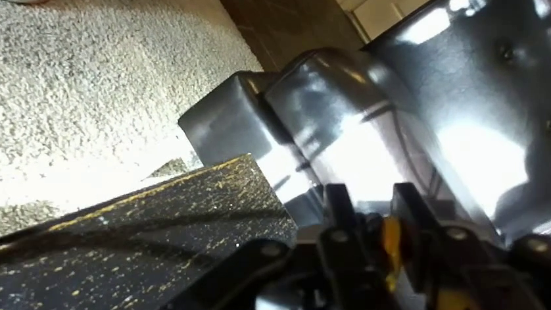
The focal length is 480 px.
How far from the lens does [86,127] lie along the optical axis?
808 millimetres

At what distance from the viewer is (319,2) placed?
9.324 feet

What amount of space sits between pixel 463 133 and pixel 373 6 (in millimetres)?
2612

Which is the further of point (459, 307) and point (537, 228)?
point (537, 228)

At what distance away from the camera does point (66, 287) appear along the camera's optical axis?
177mm

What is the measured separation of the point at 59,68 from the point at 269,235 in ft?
2.223

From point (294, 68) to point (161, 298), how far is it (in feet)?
1.680

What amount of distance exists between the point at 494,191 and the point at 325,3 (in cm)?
210.4

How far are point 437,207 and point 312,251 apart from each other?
59.0 centimetres

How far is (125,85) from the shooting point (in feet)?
3.102

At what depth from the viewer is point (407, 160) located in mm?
667

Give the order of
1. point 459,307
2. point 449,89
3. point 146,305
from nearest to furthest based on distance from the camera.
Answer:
point 459,307
point 146,305
point 449,89

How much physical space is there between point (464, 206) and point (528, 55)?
47.7 centimetres

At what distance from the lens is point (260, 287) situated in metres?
0.106

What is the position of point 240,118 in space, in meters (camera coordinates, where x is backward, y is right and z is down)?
(-0.717, -0.052, -0.055)

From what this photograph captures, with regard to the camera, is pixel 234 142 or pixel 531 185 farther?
pixel 531 185

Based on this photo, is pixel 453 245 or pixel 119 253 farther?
pixel 119 253

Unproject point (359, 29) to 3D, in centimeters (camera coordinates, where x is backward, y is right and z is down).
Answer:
(-343.2, 60.3, -89.5)

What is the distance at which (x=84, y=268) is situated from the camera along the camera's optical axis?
187 mm

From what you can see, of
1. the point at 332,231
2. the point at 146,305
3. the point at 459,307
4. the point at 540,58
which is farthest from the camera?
the point at 540,58

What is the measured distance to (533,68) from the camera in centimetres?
105.4

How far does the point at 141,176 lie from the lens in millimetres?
847

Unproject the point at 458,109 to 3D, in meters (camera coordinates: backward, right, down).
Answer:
(-1.131, 0.432, -0.107)
